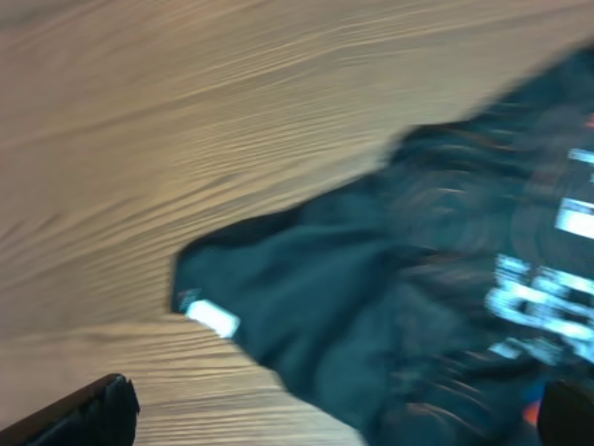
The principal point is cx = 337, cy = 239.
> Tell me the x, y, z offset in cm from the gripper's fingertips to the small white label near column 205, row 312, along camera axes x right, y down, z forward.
(-11.4, 2.9, 28.1)
